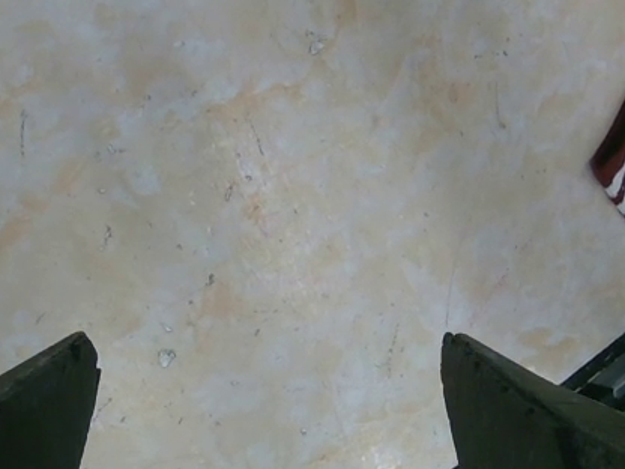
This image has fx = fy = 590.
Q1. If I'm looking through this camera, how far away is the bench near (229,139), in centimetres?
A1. Estimated at 28 cm.

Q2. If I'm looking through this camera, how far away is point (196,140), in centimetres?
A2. Estimated at 28 cm.

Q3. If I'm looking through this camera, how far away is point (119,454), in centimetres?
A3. Estimated at 27 cm.

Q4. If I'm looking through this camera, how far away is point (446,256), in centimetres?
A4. Estimated at 35 cm.

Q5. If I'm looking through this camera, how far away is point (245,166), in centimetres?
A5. Estimated at 29 cm.

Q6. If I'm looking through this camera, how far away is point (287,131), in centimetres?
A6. Estimated at 30 cm.

